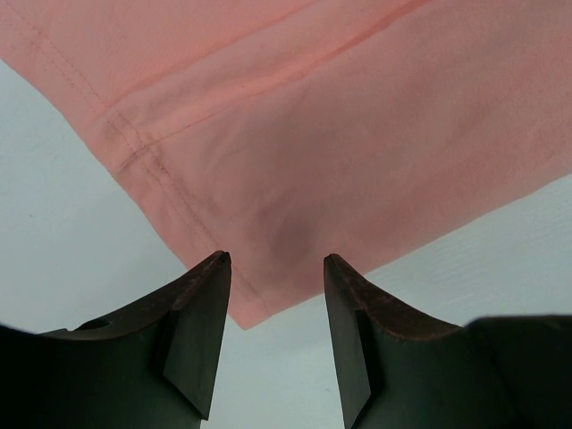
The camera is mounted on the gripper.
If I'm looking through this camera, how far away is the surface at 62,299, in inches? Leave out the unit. 9.5
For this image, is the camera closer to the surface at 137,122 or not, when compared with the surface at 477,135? no
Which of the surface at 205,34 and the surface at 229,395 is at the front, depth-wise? surface at 205,34
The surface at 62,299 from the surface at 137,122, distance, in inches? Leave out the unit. 6.1
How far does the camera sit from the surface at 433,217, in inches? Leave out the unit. 6.1
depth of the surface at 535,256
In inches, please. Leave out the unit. 6.1
